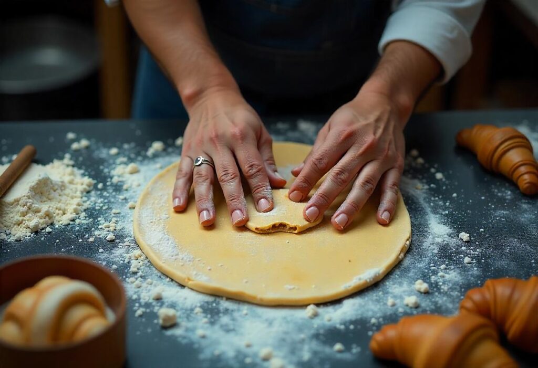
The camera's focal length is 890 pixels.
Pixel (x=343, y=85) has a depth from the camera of 52.1 inches.
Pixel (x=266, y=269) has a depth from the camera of 38.2 inches.
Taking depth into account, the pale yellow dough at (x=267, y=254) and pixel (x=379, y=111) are 9.7 inches apart.
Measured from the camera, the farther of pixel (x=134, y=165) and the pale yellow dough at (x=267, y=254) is pixel (x=134, y=165).
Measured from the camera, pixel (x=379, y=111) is 43.5 inches away.
